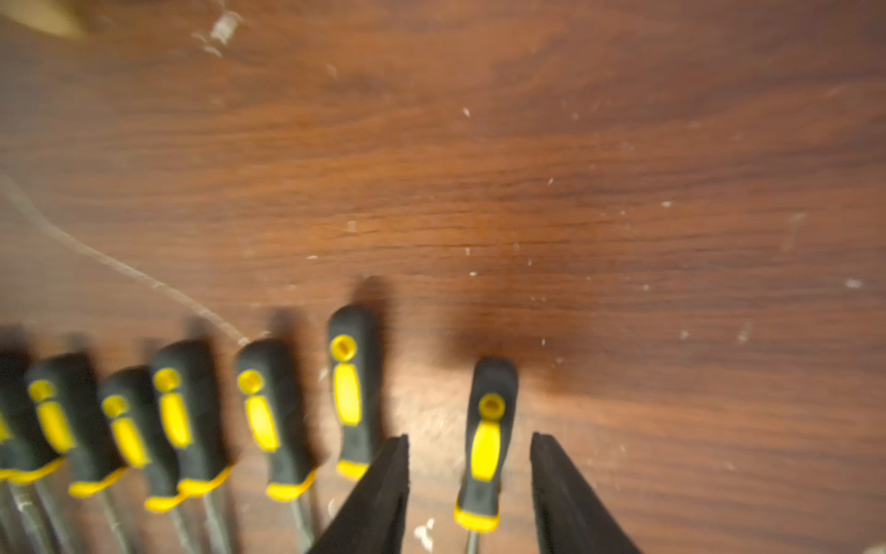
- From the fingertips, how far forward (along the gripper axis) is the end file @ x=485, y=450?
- 0.7 centimeters
